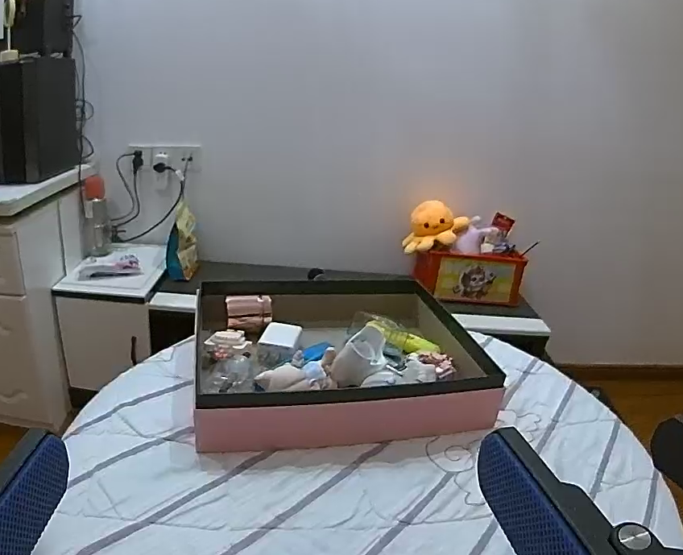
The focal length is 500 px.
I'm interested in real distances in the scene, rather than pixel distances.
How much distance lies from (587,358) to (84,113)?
210.2cm

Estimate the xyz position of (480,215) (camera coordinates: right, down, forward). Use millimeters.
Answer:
(473, -208, 1630)

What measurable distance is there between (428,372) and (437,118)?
1.246 m

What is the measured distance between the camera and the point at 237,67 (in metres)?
1.417

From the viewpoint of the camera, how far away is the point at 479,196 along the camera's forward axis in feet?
5.274

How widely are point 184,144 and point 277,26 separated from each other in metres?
0.478

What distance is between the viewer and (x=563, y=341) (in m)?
1.820

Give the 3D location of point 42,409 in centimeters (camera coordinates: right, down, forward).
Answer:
(-86.3, 39.0, 122.4)

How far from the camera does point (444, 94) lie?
1.488m

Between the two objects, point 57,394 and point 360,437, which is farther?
point 57,394

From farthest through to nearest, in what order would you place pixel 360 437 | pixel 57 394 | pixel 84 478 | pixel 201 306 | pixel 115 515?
pixel 57 394
pixel 201 306
pixel 360 437
pixel 84 478
pixel 115 515

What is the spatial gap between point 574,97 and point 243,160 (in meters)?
1.152

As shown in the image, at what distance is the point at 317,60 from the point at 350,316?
1.082 meters

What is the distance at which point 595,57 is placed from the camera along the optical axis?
4.786 feet

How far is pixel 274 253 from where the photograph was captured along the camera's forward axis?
1.633 m

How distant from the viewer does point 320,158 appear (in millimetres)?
1535

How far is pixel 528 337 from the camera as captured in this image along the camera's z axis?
1369 mm

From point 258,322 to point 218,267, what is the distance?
1.077 m

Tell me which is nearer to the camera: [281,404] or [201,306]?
[281,404]

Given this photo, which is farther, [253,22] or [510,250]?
[510,250]

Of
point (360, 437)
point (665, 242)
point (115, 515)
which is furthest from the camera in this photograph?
point (665, 242)

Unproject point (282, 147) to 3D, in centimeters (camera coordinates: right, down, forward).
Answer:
(-17.9, -40.7, 151.6)

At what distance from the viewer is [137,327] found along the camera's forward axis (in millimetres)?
1292
